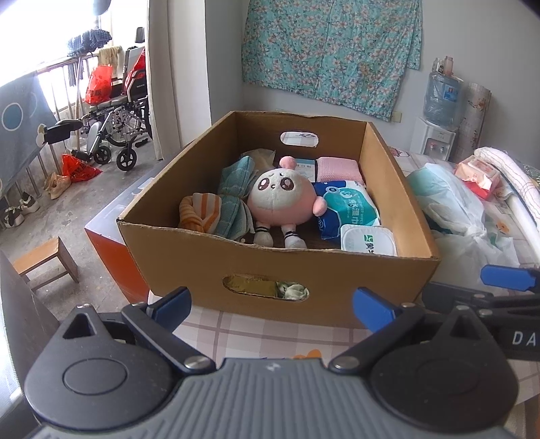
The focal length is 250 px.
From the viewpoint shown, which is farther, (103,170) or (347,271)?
(103,170)

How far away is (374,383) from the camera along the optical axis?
5.0 cm

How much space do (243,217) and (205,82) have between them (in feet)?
4.590

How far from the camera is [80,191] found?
1347mm

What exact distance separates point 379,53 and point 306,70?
57.8 centimetres

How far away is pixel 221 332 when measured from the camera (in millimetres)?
252

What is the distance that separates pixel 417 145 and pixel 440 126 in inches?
10.36

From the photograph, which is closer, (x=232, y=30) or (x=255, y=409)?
(x=255, y=409)

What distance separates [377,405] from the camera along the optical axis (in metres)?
0.044

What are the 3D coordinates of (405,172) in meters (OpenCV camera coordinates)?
(0.313, -0.142, 0.528)

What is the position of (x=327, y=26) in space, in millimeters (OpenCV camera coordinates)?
(398, -1483, 1344)

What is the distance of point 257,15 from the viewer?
54.06 inches

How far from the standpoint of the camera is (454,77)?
1151 mm

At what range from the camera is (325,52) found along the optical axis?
1.481 metres

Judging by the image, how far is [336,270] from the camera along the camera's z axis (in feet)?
0.621

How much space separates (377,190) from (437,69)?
1697 mm

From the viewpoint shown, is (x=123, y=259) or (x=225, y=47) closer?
(x=123, y=259)
